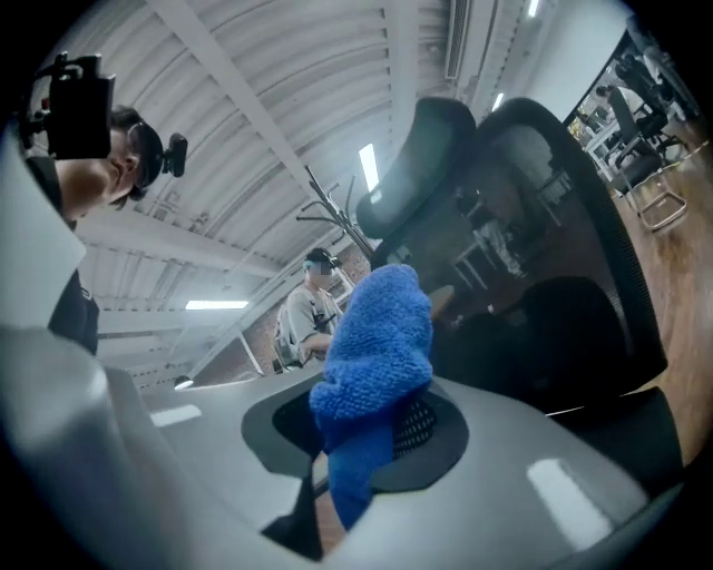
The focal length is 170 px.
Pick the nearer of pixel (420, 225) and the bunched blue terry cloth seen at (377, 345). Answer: the bunched blue terry cloth seen at (377, 345)
